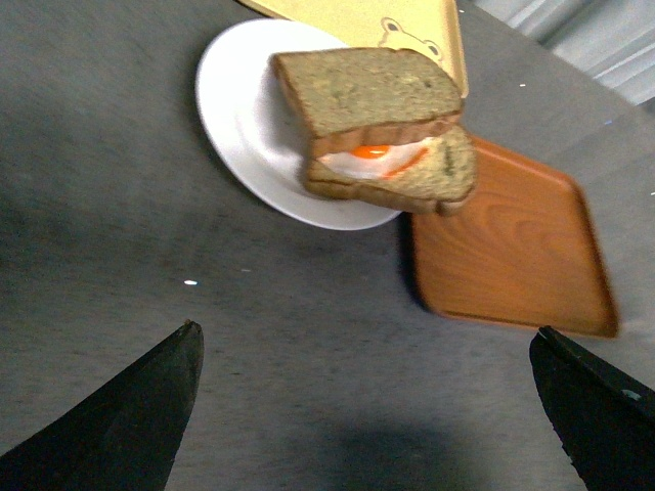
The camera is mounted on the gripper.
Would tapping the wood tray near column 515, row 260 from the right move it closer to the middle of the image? Yes.
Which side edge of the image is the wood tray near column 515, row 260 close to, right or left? Right.
